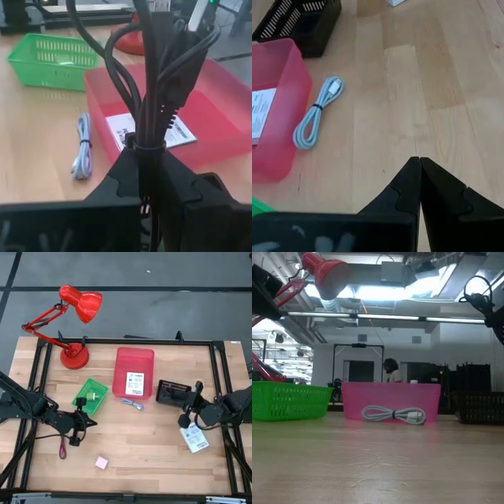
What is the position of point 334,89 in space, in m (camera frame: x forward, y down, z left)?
(0.315, -0.050, 0.058)

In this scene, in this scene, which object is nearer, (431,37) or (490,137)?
(490,137)

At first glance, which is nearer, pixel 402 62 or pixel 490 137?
pixel 490 137

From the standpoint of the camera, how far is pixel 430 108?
277 mm

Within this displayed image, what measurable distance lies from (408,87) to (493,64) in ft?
0.378

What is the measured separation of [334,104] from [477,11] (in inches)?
10.54

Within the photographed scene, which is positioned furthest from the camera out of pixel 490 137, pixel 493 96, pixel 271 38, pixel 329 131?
pixel 271 38

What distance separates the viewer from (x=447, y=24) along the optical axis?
352mm

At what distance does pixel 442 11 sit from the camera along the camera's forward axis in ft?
1.220

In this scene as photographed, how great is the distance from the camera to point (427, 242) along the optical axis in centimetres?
20.1

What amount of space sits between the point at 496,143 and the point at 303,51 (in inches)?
12.48

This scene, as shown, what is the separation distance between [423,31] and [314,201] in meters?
0.291

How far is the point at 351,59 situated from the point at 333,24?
0.096 m

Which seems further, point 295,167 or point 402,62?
point 402,62

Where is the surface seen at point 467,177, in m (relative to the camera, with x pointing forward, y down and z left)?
(0.222, 0.052, -0.090)

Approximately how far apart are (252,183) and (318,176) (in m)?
0.083

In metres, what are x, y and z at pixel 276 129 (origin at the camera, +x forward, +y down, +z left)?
(0.252, 0.004, 0.110)

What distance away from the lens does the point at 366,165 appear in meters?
0.258

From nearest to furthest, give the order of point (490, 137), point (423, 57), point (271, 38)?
point (490, 137)
point (423, 57)
point (271, 38)

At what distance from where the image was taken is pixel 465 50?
0.313 m

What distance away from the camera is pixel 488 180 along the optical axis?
8.49 inches

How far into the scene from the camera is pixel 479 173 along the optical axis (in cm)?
22.1

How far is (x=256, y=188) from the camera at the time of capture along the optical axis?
10.99 inches
